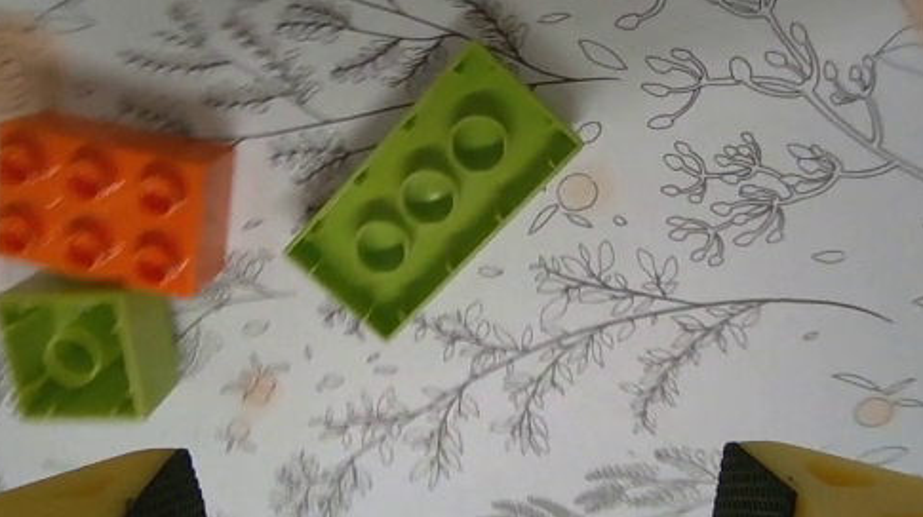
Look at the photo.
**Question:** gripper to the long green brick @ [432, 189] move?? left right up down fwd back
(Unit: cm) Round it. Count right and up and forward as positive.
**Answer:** (0, 0, 8)

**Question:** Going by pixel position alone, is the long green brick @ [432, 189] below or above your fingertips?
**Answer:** above

